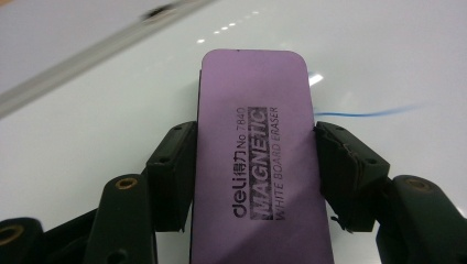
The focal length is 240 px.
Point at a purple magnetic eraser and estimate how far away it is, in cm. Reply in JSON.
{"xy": [260, 218], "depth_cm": 7.8}
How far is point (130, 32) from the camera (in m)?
0.17
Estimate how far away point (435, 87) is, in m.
0.14
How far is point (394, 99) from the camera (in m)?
0.14
